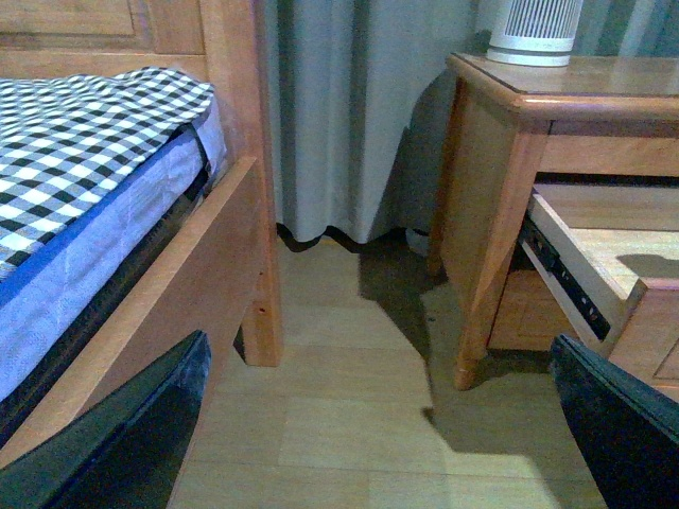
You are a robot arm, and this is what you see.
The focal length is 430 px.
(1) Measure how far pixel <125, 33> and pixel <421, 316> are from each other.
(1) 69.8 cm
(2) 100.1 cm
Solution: 1
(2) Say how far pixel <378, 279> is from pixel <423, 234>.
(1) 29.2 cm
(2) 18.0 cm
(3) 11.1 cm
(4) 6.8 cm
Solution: 2
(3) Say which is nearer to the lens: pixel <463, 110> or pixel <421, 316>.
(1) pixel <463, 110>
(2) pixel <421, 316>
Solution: 1
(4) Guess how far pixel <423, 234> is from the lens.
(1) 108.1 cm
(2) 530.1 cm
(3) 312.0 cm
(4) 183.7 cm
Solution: 1
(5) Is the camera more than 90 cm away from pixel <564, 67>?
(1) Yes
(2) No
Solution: 2
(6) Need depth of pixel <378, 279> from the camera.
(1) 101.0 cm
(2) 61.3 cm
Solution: 1
